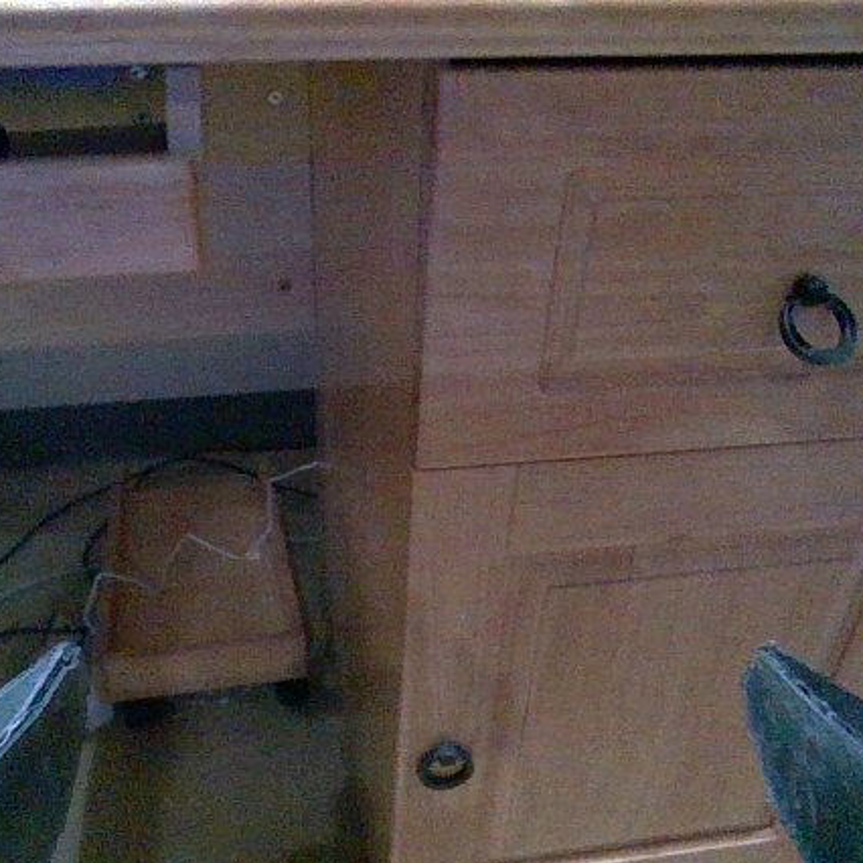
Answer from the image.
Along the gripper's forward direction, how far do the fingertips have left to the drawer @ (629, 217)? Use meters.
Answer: 0.314 meters
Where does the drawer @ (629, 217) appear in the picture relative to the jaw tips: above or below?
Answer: Above
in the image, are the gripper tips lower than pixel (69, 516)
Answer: Yes
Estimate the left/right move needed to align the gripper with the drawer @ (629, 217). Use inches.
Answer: Right 4.9 inches
